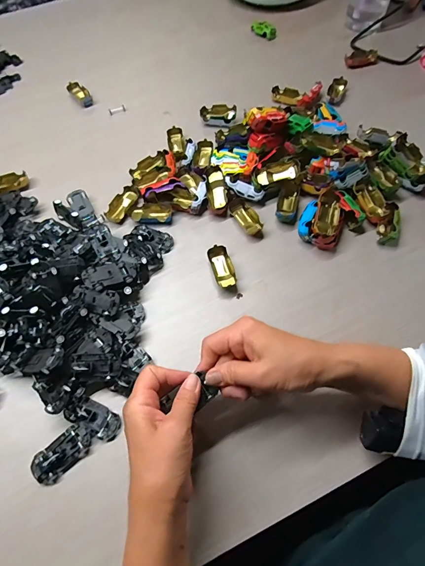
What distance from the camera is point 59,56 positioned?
724mm

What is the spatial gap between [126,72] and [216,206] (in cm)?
40.7

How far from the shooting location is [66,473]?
0.339 m

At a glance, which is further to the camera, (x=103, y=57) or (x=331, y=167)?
(x=103, y=57)

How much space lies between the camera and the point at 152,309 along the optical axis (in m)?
0.424

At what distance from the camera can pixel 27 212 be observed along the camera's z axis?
49.6 centimetres

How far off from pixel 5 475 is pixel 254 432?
0.876ft

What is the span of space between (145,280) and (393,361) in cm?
30.5

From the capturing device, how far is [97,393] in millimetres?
374

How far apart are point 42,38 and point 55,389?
0.826 metres

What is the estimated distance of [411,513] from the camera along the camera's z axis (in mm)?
222

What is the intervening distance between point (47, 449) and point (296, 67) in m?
0.747

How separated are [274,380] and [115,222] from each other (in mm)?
338

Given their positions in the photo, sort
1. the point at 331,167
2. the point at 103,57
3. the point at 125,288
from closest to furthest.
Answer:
1. the point at 125,288
2. the point at 331,167
3. the point at 103,57

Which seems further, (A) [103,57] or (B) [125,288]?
(A) [103,57]

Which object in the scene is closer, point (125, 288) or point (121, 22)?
point (125, 288)

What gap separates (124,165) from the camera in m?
0.552

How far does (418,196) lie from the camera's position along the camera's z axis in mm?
493

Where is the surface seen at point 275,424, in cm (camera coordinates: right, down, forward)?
(6.9, 15.5, 35.5)

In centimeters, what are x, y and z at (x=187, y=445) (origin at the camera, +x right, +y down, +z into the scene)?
(-2.1, 13.2, 26.2)

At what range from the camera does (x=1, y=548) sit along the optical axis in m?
0.316

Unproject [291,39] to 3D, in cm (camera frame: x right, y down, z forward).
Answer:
(16.8, -52.0, 69.0)

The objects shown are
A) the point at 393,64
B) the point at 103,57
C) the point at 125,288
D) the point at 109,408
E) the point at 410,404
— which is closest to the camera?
the point at 410,404
